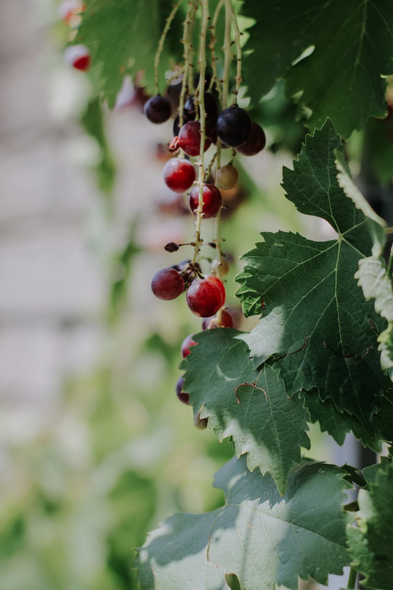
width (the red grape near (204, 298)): 1.6 centimetres
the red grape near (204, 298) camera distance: 35.7 centimetres
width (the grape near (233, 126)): 1.8 centimetres
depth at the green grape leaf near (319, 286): 33.7 centimetres
